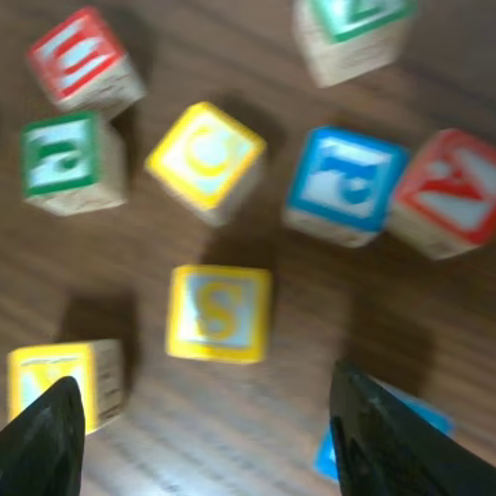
L/R of the yellow block at (42, 364) w.r.t. gripper ... Left
L/R of the plain yellow cube at (88, 360) w.r.t. gripper ... Left
forward reach from fingertips to the yellow block at (42, 364) ... 2.0 inches
